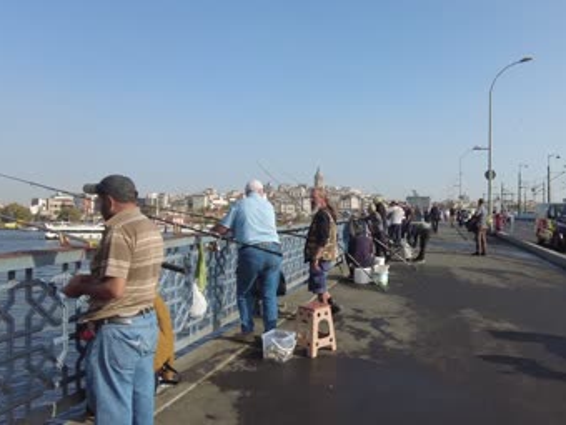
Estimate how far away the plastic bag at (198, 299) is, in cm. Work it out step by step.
Edge pixels: (196, 279), (193, 318)
True size ≈ 37.3 cm
Size in the image = √((196 − 193)² + (318 − 279)²) = 39 px
Focal length ≈ 600 px
Depth = focal length × true size / size in the image = 600 × 37.3 / 39 = 573.8 cm
